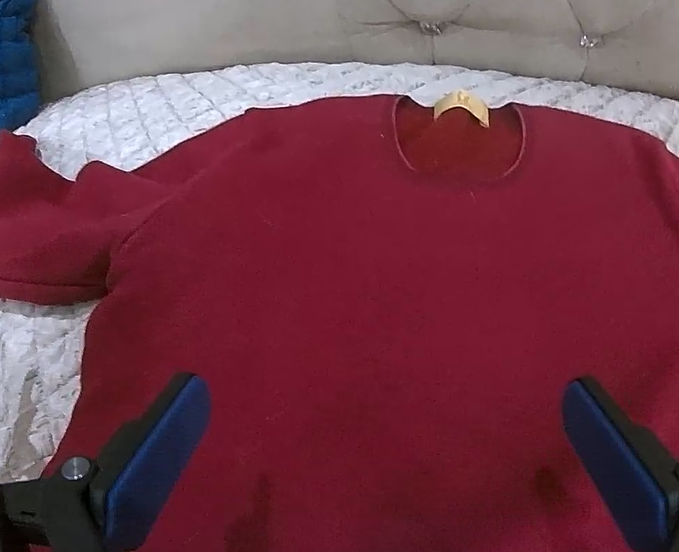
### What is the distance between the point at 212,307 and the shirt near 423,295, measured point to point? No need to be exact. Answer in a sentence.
The vector from the point at 212,307 to the shirt near 423,295 has a length of 95 millimeters.

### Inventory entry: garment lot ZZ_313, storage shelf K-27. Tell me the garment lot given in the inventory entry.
The garment lot is ZZ_313.

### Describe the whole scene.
A dark red garment with a round neckline is spread out on a white quilted surface, with a beige tufted panel behind it. Two gripper fingers with blue pads reach in from the lower left and lower right. A bit of something blue and textured shows at the upper left edge.

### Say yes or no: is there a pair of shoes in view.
No, no shoes are visible.

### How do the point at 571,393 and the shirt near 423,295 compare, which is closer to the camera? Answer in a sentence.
Depth-wise, of the point at 571,393 and the shirt near 423,295, the nearer is the point at 571,393.

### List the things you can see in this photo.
A dark red top, a white quilted cover, a beige tufted backrest or headboard, part of a blue textured item, and two blue and black gripper fingers.

